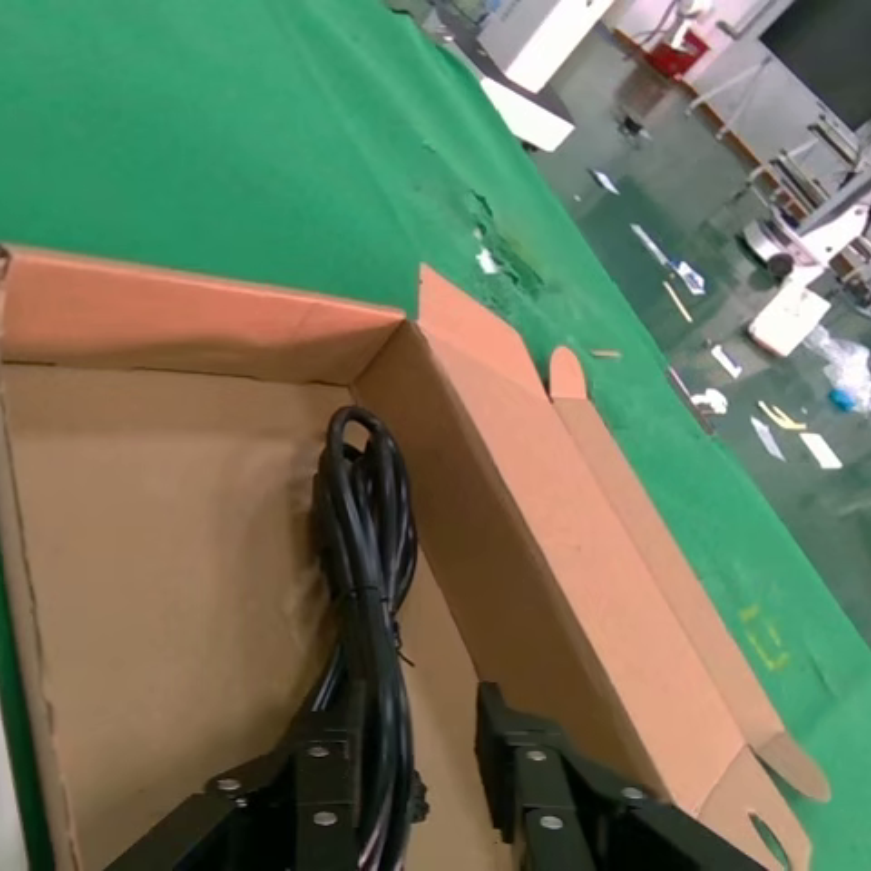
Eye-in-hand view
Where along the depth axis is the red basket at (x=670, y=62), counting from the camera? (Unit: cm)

It's about 650.6 centimetres away.

